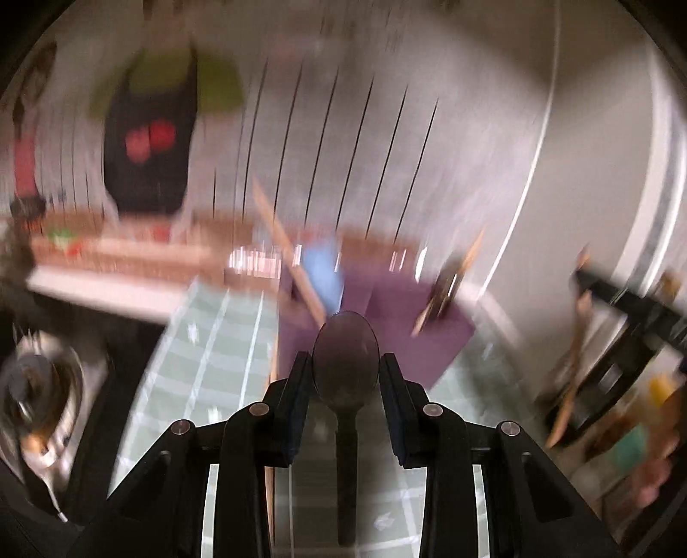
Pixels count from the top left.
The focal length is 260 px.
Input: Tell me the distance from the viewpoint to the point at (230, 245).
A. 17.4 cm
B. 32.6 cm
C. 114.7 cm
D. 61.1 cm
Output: B
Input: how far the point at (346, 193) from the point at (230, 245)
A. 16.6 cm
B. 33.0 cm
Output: A
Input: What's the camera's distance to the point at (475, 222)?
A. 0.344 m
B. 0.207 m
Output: A
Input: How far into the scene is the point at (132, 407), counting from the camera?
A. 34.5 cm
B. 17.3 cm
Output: B
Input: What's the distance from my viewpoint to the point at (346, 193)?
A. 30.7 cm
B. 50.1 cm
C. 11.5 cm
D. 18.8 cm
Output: A
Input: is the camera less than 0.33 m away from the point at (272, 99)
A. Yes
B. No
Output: A
